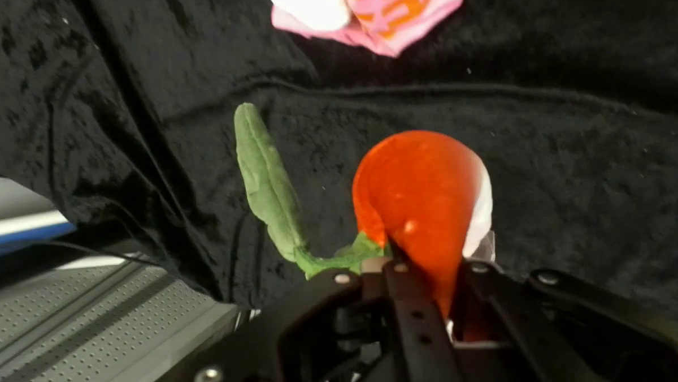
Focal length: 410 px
Quick one: depth of pixel (x=131, y=303)? (in inches) Just the number.
=> 49.3
Of the two, pixel (x=302, y=12) and pixel (x=461, y=140), which one is farther back?
=> pixel (x=461, y=140)
How far is pixel (x=237, y=46) from me, looking through this camera? (in inches) Just the number.
=> 15.3
Give me the range from the camera to pixel (x=155, y=69). (in inches) Just the number.
=> 17.0
please estimate depth for pixel (x=516, y=23)
(in inches) Just the number.
=> 11.7
Please determine how far apart pixel (x=131, y=303) and pixel (x=237, y=46) are. (in inches) Just the number.
=> 44.1
Work out how far pixel (x=550, y=357) is from the camera's viewpoint. (in inches) Just the number.
=> 3.2
